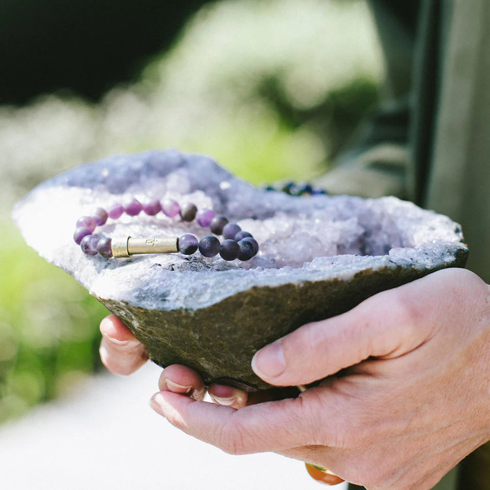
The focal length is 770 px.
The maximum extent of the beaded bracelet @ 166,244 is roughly 6.9 cm.
